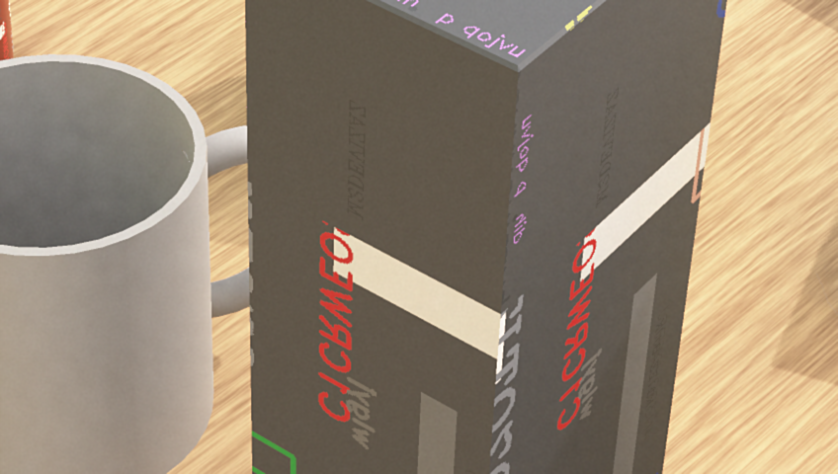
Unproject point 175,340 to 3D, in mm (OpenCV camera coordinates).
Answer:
(-63, 27, 668)

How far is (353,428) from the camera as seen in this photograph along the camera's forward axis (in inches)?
22.45

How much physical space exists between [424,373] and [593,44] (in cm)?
8.6

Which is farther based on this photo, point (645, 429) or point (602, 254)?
point (645, 429)

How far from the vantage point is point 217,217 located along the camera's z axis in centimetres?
77.4

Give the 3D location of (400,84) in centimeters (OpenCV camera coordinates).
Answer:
(-0.4, -3.0, 49.9)

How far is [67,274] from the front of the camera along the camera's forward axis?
63.1 centimetres

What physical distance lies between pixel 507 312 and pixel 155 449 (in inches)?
7.55

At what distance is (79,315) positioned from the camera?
25.23 inches

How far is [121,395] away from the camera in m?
0.66

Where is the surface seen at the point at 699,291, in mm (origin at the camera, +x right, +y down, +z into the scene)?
(82, 16, 756)

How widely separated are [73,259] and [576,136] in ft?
0.55

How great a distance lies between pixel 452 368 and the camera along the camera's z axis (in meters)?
0.54

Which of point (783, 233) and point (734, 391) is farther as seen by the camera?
point (783, 233)

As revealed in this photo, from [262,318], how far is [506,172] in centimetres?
9.6

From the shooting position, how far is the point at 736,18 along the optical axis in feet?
2.82

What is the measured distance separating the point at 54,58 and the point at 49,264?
0.259 ft

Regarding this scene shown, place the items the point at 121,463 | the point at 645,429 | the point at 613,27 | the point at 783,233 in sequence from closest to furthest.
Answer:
the point at 613,27 < the point at 645,429 < the point at 121,463 < the point at 783,233

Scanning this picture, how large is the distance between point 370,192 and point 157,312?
5.77 inches

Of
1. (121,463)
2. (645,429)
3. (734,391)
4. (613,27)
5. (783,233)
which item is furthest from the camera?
(783,233)

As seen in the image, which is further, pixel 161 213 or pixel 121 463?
pixel 121 463

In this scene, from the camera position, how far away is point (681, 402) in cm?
72.2

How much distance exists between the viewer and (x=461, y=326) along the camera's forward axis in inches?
20.76
